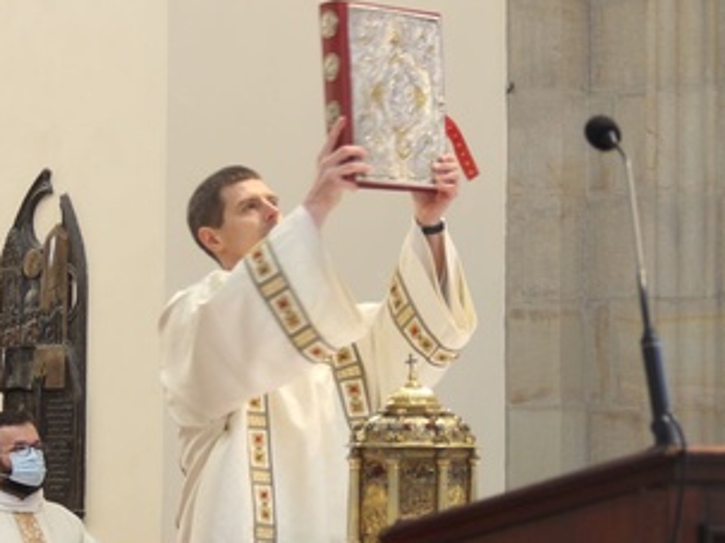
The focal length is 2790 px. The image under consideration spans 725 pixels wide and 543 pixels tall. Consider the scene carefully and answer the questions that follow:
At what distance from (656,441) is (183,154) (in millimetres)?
6239

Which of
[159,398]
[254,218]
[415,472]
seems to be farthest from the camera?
[159,398]

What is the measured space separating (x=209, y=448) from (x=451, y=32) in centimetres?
420

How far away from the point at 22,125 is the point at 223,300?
4.69m

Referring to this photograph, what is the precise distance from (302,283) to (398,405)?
446 mm

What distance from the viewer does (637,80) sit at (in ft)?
31.4

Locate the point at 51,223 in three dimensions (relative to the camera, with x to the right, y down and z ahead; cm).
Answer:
(-109, -17, 979)

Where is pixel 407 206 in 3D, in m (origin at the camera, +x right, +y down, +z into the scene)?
(0.16, -0.23, 9.75)

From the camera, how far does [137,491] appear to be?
31.0ft

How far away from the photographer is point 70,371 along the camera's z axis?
31.7 ft

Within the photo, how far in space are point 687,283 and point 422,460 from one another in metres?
4.59

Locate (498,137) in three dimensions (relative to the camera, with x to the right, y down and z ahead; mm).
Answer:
(480, -471, 9821)

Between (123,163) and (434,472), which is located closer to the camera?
(434,472)

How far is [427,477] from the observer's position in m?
4.92

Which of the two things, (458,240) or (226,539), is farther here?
(458,240)

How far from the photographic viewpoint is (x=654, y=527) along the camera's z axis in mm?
3147

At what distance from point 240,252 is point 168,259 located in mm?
3449

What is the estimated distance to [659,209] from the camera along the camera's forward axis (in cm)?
944

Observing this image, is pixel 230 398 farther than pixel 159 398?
No

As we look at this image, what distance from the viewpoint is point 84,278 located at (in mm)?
9600

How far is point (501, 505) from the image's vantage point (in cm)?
342

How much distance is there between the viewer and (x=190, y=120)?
933cm

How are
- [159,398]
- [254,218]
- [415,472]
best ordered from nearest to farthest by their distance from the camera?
[415,472], [254,218], [159,398]
